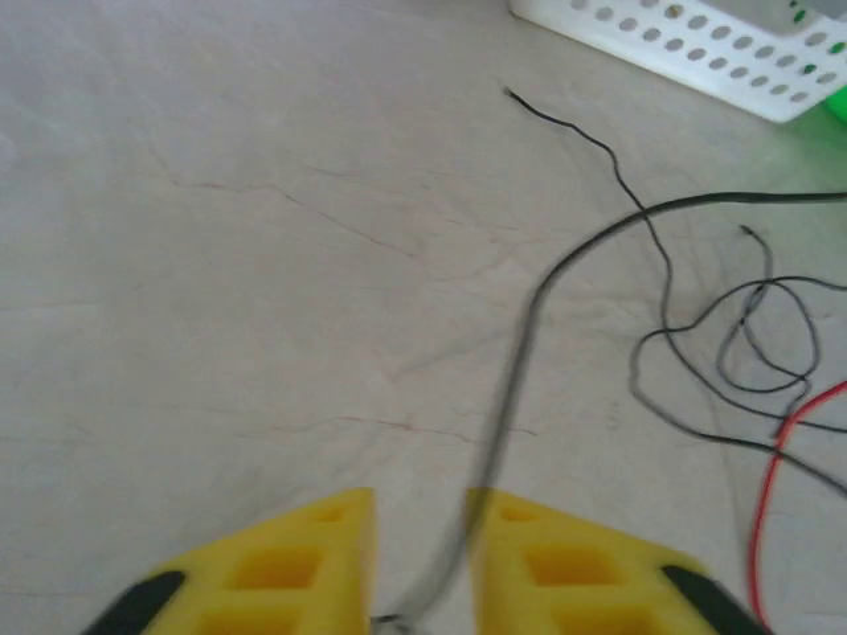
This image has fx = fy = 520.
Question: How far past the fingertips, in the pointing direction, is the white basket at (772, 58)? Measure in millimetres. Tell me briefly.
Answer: Roughly 232 millimeters ahead of the tips.

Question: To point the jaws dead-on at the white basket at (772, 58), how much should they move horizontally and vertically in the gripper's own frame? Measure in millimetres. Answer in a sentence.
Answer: The gripper should go 186 millimeters to the right and 77 millimeters up.

